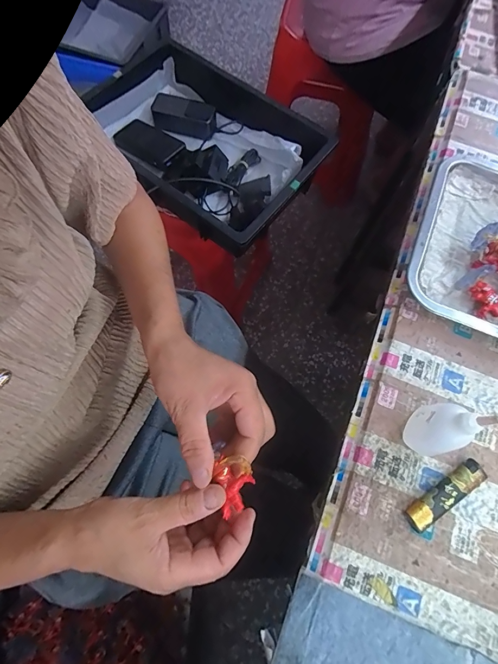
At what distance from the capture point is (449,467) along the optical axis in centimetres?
31.5

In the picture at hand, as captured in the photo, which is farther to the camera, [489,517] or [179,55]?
[179,55]

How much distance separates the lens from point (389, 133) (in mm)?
1359

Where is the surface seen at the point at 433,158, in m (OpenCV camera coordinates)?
(0.230, -0.215, 0.445)

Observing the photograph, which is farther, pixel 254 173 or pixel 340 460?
pixel 254 173

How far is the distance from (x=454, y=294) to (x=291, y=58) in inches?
35.38

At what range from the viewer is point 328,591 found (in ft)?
0.913

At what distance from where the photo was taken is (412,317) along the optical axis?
364mm

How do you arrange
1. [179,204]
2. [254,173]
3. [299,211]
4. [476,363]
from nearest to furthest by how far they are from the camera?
[476,363]
[179,204]
[254,173]
[299,211]

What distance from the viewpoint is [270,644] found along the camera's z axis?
275 millimetres

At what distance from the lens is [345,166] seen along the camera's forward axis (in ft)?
4.160

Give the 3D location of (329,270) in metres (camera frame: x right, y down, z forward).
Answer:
(0.264, -0.202, 1.173)

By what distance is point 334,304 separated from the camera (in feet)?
3.730

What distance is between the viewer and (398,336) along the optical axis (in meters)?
0.356

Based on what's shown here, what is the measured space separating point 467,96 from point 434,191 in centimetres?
18.9

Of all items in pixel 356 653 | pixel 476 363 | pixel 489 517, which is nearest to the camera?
pixel 356 653

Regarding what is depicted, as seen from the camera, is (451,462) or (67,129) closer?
(67,129)

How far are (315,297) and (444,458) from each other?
86.1cm

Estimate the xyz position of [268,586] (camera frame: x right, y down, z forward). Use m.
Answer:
(0.047, 0.617, 0.869)

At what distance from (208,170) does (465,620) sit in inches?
27.52

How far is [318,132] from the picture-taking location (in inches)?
26.72

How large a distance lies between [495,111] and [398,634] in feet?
1.954
